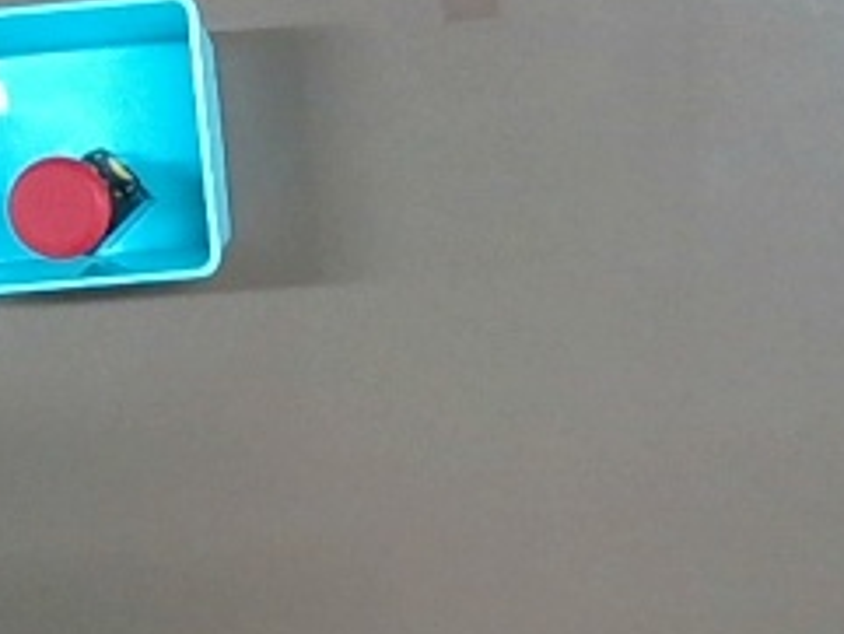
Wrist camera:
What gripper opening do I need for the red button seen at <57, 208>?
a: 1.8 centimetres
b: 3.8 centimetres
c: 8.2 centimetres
b
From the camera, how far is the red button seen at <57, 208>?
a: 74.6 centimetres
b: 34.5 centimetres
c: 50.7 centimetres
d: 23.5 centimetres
c
